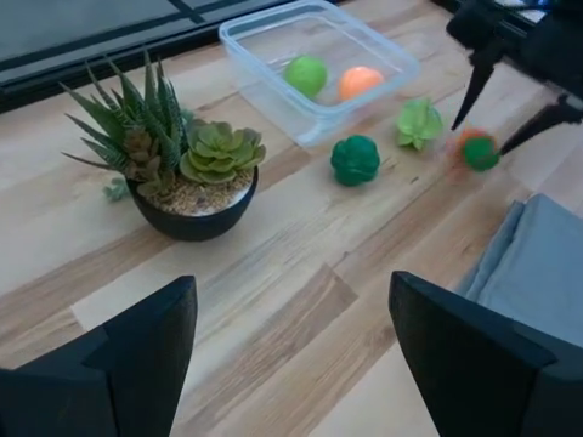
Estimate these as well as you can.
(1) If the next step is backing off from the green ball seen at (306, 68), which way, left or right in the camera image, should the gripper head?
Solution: Left.
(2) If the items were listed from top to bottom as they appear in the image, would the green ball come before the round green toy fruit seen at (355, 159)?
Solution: Yes.
